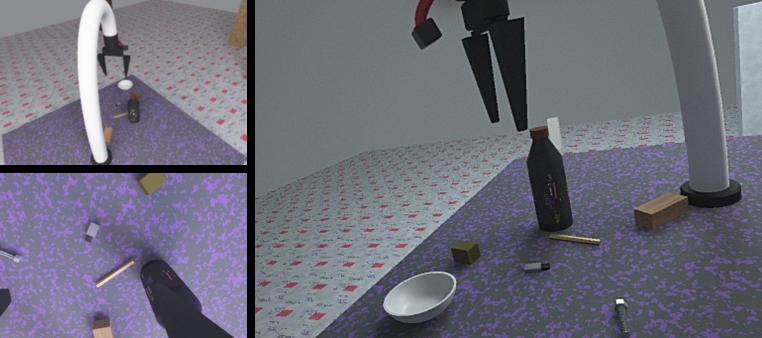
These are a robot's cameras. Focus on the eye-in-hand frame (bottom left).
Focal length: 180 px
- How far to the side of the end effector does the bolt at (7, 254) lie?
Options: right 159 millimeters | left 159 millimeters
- left 159 millimeters
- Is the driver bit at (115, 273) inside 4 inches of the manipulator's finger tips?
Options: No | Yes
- No
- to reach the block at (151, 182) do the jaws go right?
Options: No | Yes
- Yes
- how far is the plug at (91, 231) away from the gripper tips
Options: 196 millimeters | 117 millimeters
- 196 millimeters
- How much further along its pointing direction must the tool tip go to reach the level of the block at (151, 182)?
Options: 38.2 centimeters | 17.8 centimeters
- 17.8 centimeters
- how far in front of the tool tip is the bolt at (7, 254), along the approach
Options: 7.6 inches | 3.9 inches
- 7.6 inches
